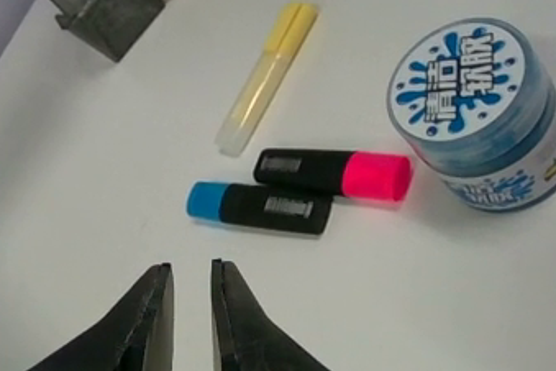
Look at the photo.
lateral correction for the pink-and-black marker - Right
